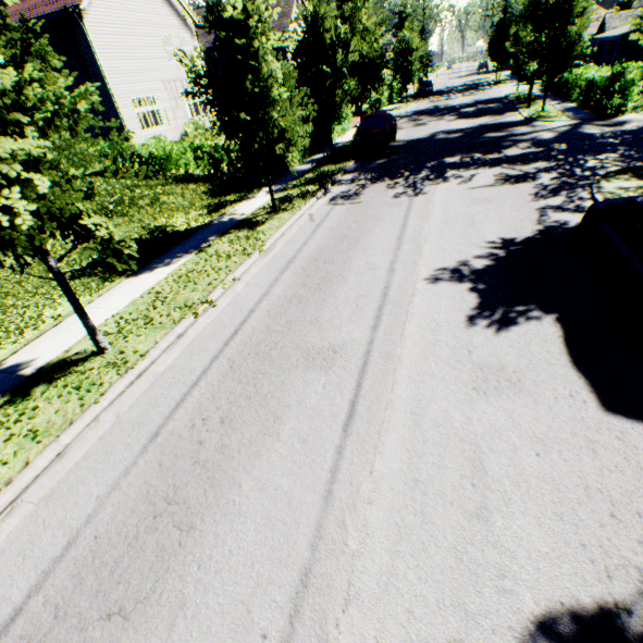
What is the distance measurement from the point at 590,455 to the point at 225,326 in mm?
6130

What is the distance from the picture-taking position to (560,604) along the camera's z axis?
284 centimetres

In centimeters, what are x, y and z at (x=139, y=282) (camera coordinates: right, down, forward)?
(-481, -103, 932)

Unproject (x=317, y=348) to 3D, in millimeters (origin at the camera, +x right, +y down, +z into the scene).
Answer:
(-74, 483, 6109)

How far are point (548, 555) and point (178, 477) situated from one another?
411 centimetres

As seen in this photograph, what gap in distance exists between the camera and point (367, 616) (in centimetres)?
297

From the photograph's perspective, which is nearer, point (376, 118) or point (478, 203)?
point (478, 203)

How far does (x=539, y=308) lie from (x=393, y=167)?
488 inches

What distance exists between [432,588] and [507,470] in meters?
1.52

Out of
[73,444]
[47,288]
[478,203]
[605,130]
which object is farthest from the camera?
[605,130]

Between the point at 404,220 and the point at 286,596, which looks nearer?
the point at 286,596

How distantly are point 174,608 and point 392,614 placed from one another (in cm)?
202

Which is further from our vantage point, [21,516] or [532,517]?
[21,516]

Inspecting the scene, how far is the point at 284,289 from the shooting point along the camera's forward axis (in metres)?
8.06

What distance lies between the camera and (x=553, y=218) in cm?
925

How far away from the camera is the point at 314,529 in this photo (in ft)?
11.9

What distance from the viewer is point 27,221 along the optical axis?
403 centimetres

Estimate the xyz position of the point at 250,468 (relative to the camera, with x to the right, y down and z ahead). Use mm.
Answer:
(-885, 1846, 4337)

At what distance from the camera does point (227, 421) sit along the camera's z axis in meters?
5.03

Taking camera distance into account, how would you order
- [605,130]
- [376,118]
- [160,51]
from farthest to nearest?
[160,51]
[376,118]
[605,130]

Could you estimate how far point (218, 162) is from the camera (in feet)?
56.7

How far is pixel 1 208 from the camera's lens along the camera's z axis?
4306mm

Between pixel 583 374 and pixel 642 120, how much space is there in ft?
65.0
